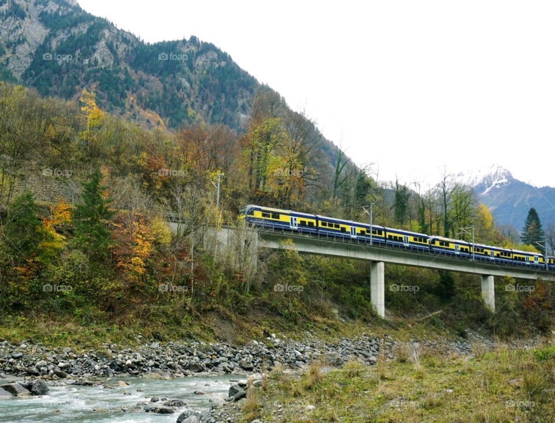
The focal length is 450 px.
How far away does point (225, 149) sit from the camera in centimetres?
4825

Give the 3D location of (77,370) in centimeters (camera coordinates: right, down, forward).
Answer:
(-787, 626, 1764)

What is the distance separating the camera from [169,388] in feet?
53.6

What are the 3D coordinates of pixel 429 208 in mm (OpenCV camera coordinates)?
(22045, -460, 64750)

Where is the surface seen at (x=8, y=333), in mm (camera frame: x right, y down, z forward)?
(-11944, 5401, 19859)

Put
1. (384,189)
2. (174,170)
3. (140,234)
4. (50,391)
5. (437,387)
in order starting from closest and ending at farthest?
(437,387), (50,391), (140,234), (174,170), (384,189)

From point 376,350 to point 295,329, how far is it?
21.4ft

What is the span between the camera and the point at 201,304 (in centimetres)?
2823

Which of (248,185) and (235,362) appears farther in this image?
(248,185)

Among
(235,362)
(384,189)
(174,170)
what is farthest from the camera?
(384,189)

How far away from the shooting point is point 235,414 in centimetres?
1026

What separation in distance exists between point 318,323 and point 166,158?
864 inches

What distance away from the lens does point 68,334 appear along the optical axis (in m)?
21.1

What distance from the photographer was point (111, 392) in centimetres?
1491

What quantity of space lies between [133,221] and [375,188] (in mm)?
40366

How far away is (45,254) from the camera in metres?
25.0

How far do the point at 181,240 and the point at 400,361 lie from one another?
19.2 meters

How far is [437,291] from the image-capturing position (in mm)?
52844

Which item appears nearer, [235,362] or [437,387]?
[437,387]

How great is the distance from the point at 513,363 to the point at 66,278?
73.7ft

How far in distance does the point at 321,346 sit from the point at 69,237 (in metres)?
18.0

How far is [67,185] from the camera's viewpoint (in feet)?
115

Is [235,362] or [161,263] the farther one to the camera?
[161,263]
